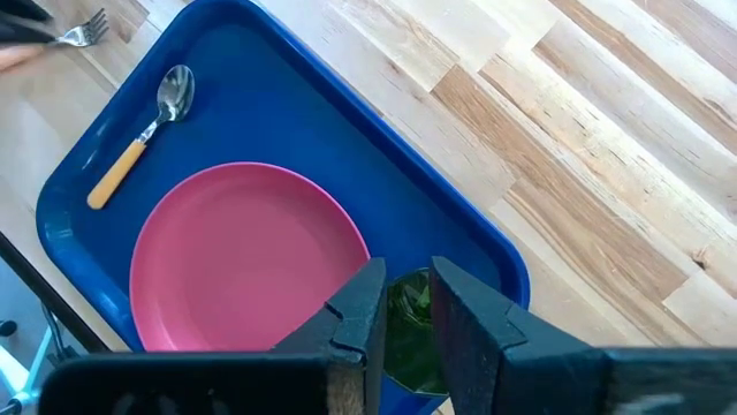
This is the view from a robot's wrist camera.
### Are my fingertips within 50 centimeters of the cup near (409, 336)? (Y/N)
Y

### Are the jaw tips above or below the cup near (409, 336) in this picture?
above

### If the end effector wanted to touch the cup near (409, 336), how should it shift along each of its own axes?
2.1 centimeters to the right, 17.9 centimeters down, 19.1 centimeters forward

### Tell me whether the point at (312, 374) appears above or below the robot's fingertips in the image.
below

